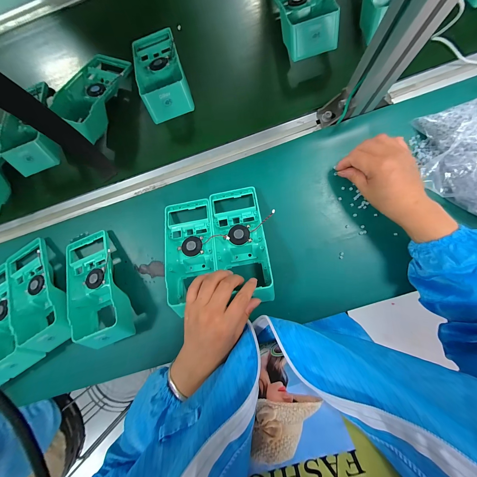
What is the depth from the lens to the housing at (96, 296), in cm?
36.1
